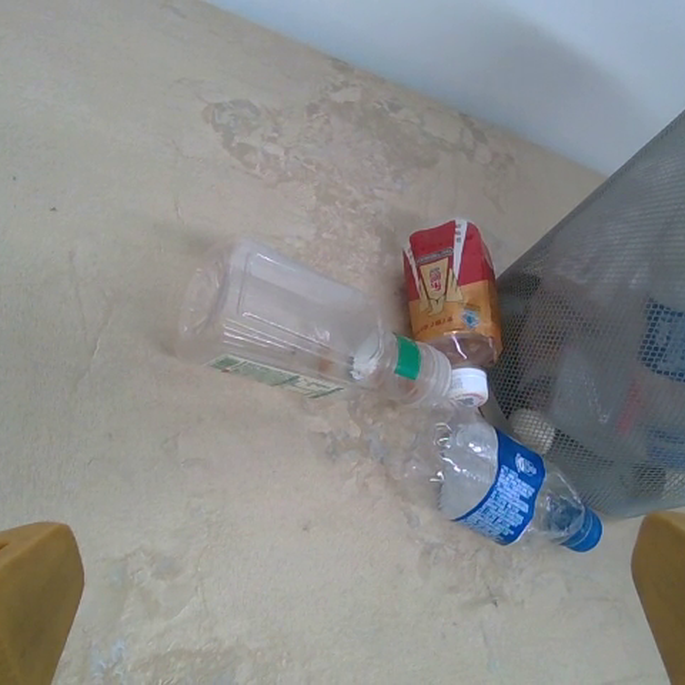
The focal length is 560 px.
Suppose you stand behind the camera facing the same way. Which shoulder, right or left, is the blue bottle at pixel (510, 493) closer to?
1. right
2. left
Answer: 1
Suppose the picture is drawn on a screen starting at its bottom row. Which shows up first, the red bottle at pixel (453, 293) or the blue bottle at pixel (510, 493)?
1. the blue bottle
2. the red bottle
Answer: 1
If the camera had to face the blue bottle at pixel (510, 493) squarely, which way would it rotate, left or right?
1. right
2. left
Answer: 1
